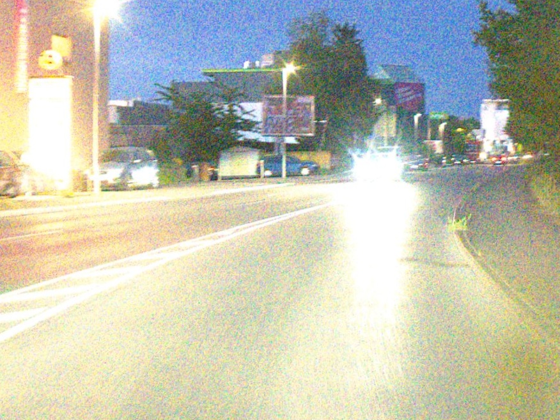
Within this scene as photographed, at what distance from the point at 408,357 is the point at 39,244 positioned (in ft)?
32.3

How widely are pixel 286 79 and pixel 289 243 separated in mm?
57647

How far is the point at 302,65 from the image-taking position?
73588 millimetres

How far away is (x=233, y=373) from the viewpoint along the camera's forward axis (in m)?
7.00

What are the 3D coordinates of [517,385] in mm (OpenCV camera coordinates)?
(1546, 1088, 6824)

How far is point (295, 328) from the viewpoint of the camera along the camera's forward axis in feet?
28.9

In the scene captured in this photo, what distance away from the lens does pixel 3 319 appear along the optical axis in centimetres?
893

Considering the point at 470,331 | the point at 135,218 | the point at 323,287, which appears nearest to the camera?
the point at 470,331

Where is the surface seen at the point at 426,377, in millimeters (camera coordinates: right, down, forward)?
(972, 1062, 6977)

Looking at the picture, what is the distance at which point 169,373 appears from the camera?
7.02 meters

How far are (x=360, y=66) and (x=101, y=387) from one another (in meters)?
69.7

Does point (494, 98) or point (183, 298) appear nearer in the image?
point (183, 298)

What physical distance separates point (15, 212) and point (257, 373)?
60.1ft

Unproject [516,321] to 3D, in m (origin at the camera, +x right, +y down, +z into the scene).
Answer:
(2.12, 0.95, 9.37)

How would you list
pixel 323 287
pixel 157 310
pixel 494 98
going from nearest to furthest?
pixel 157 310 → pixel 323 287 → pixel 494 98

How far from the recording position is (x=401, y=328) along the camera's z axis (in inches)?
348

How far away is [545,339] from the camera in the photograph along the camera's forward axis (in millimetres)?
8446

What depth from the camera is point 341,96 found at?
240 ft

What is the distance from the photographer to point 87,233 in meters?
18.6

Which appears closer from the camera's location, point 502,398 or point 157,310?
point 502,398

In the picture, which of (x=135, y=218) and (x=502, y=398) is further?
(x=135, y=218)

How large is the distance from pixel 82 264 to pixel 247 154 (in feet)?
199

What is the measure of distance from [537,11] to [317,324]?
2501cm
